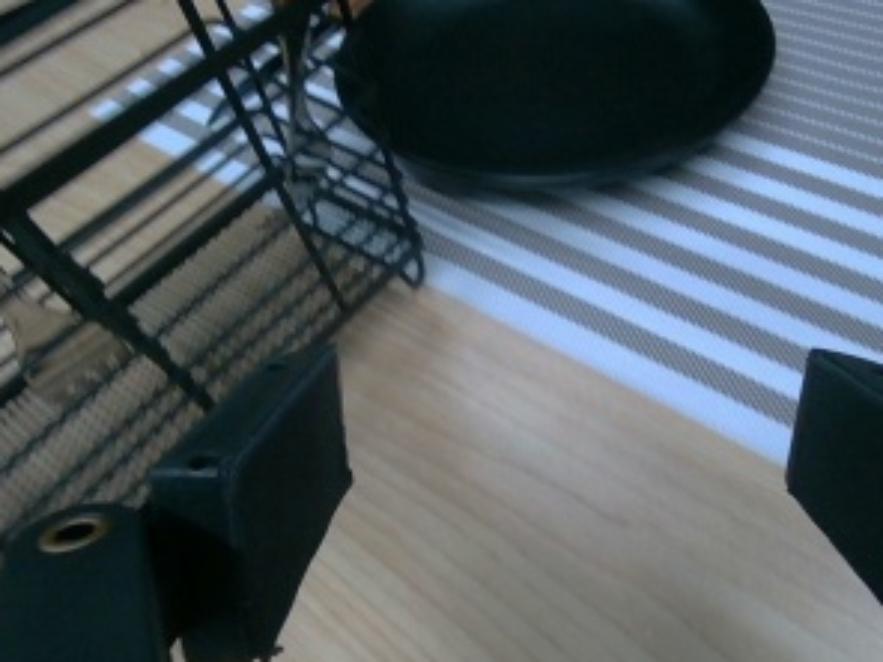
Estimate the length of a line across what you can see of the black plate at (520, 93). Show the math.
Actual size ≈ 18.8 cm
Edges: (341, 93), (756, 93)
Size in the image = 756 - 341 = 415 px
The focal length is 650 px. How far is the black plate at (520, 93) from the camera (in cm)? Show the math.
Depth = focal length * actual size / size in the image = 650 * 18.8 / 415 = 29.4 cm
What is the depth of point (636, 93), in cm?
31.4
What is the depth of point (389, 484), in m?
0.223
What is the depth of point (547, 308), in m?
0.258
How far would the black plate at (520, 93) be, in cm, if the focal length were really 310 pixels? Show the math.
Depth = focal length * actual size / size in the image = 310 * 18.8 / 415 = 14.0 cm
